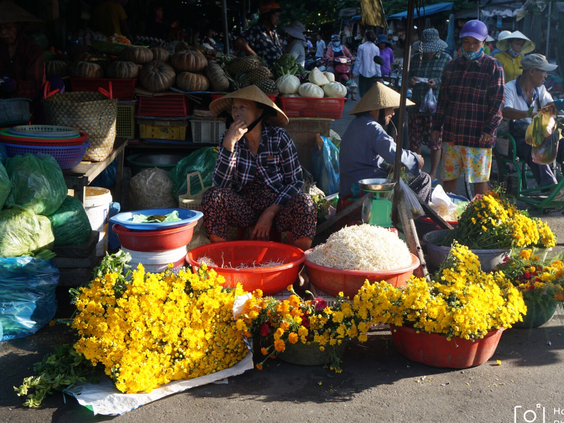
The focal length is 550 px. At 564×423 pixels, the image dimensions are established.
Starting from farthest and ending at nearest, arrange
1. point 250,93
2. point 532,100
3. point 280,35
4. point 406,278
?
1. point 280,35
2. point 532,100
3. point 250,93
4. point 406,278

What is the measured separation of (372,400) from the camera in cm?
271

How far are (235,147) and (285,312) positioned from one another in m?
1.62

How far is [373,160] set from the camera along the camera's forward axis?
4.51m

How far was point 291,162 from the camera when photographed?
4.16 m

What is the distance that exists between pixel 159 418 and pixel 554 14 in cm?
1652

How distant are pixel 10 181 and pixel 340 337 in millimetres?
2309

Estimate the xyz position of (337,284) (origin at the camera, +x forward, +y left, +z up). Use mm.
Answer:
(3313, -336, -442)

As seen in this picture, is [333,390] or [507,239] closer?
[333,390]

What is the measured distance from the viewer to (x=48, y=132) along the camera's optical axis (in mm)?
3995

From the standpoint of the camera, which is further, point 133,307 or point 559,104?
point 559,104

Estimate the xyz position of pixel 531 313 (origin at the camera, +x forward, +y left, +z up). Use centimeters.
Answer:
(341, -156, -64)

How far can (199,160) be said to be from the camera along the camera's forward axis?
5.32 metres

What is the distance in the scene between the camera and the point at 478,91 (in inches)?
208

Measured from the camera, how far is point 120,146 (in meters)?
5.21

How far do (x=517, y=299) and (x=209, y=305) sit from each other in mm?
1671

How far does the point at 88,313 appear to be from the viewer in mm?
2711

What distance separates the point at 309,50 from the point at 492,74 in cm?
2054

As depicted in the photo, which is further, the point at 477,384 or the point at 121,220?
the point at 121,220

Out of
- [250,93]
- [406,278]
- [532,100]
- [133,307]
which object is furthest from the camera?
[532,100]

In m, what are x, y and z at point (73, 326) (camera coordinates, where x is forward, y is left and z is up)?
(2.68, 1.01, -0.56)

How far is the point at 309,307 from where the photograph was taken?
9.66 ft

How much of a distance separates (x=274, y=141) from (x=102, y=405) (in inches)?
89.0
